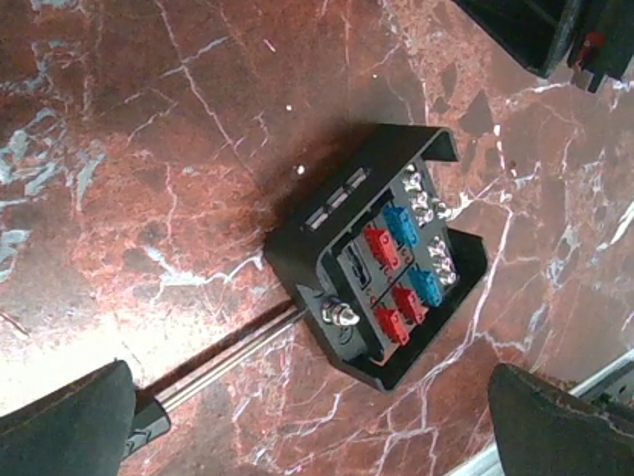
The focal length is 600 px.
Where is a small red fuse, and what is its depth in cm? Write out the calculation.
Location: (380, 240)
Edges: (374, 228), (390, 268)
Span in the image = √((390 - 374)² + (268 - 228)²) = 43 px
True span ≈ 1.8 cm
Depth = focal length · true span / span in the image = 600 · 1.8 / 43 = 25.1 cm
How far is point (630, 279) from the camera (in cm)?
51.6
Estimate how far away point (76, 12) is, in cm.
17.0
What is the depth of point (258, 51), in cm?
21.2
